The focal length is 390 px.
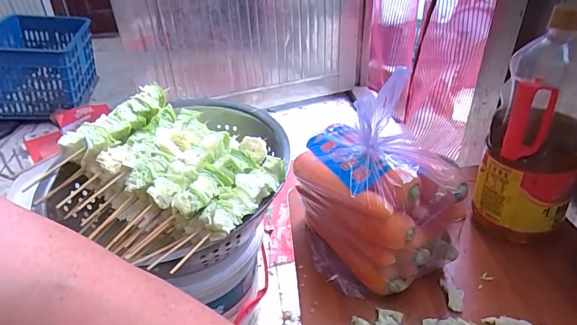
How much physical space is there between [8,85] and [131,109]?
1018 mm

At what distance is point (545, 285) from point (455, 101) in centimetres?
154.8

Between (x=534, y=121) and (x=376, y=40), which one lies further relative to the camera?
(x=376, y=40)

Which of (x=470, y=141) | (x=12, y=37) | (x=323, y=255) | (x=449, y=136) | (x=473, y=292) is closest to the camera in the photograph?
(x=473, y=292)

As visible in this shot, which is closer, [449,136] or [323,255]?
[323,255]

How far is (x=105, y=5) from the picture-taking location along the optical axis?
169.1 centimetres

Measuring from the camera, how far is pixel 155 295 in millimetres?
207

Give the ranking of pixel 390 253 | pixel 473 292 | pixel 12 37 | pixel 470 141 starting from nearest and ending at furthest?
1. pixel 390 253
2. pixel 473 292
3. pixel 470 141
4. pixel 12 37

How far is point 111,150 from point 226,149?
15.5cm

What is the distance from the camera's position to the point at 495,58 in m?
0.665

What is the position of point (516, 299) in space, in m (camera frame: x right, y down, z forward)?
(0.265, 0.159, 0.453)

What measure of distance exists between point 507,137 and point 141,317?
0.437m

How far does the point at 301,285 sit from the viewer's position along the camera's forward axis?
0.501m

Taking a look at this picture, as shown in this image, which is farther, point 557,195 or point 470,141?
point 470,141

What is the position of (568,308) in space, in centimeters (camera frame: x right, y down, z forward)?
(31.2, 16.3, 43.4)

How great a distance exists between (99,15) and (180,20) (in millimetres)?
964

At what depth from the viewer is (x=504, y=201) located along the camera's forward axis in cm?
49.0

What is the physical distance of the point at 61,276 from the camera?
18.4 cm

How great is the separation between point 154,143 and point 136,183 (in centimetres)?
6.6

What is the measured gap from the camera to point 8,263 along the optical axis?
6.80 inches

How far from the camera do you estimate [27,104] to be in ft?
4.283

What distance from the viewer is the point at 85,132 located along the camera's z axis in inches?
20.40

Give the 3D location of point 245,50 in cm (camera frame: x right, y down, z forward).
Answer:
(-14.6, -38.3, 132.9)
